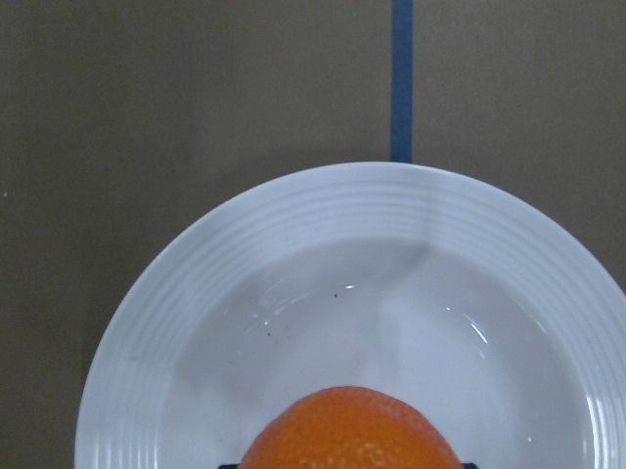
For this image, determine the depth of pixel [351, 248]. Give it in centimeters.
Roughly 17.6 centimeters
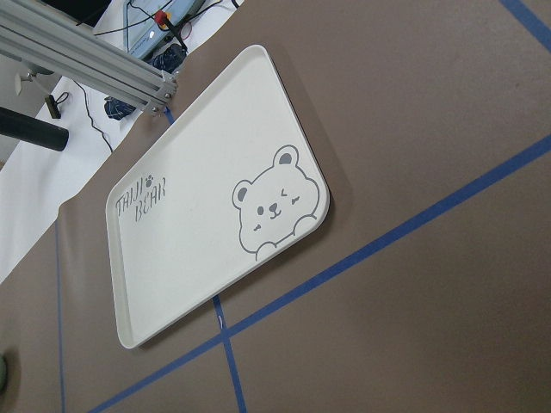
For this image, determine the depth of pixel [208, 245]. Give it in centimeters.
Roughly 48.5 centimeters
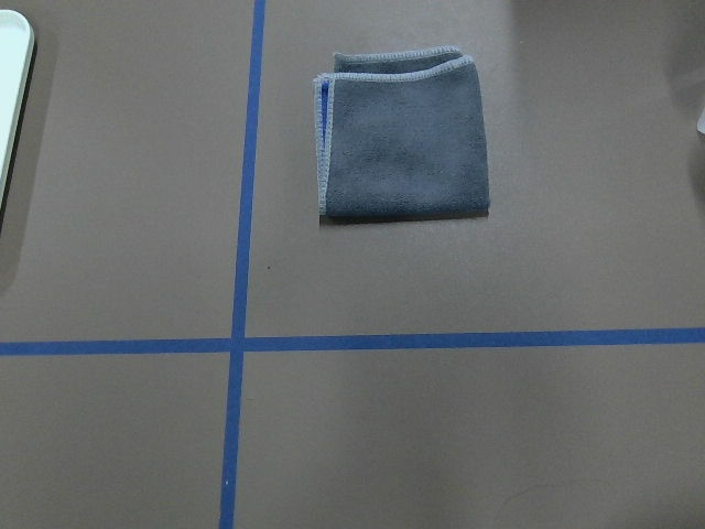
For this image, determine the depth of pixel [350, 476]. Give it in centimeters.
Roughly 33.8 centimeters
